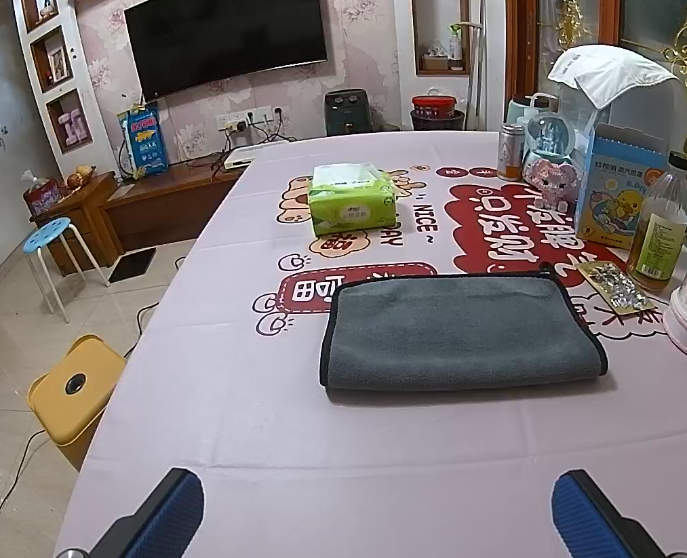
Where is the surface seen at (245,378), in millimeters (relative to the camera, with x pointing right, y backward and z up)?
(-111, -451, -109)

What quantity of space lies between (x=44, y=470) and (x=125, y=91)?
2.160 m

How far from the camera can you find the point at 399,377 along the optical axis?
0.394m

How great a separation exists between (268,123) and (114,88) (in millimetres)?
1063

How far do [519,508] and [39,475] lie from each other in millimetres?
1693

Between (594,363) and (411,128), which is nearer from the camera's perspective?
(594,363)

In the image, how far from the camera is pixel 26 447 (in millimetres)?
1287

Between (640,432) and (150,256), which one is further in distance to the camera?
(150,256)

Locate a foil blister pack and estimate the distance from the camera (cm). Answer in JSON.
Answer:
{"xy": [614, 289], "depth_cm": 48.7}

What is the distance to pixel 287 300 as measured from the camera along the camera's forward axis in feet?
1.821

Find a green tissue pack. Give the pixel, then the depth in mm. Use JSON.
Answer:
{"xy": [352, 205], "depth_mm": 649}

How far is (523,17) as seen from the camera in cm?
137.4

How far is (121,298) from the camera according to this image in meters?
2.016

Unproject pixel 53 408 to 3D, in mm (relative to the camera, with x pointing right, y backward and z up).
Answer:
(-764, -856, -291)

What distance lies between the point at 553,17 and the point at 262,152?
1135 mm

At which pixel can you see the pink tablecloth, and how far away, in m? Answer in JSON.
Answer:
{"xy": [376, 506], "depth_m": 0.310}

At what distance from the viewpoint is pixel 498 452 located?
1.099 feet

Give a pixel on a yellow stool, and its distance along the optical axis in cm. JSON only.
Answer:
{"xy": [74, 388], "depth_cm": 90.6}

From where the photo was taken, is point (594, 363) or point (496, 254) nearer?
point (594, 363)

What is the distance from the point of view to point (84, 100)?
2.139 metres

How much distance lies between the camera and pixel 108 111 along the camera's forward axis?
226.6cm
